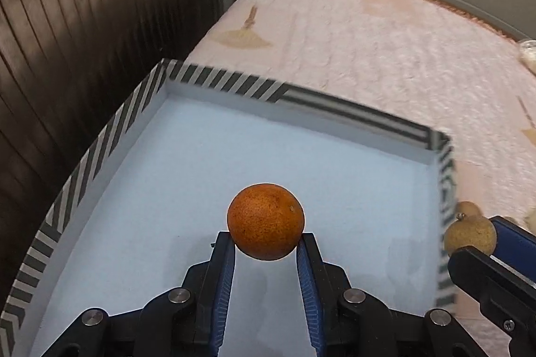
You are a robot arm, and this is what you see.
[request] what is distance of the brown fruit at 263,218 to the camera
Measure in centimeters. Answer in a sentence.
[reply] The brown fruit at 263,218 has a depth from the camera of 11 centimetres.
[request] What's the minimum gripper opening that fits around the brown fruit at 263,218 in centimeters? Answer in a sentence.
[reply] Side to side, the width of the brown fruit at 263,218 is about 3 centimetres.
